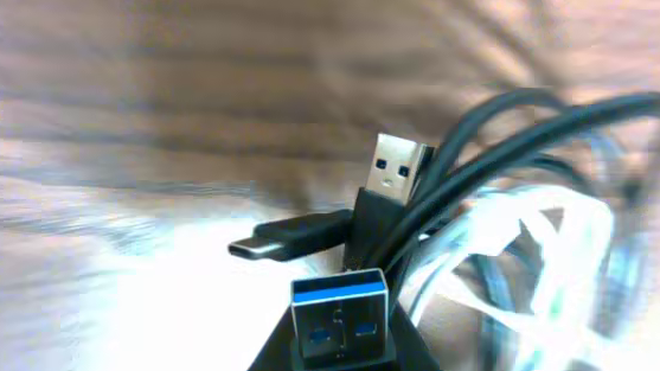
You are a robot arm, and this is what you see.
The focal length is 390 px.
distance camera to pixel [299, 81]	11.8 cm
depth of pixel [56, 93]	10.4 cm
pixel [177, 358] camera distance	12.8 cm
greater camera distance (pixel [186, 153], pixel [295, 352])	pixel [186, 153]
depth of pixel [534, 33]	13.3 cm
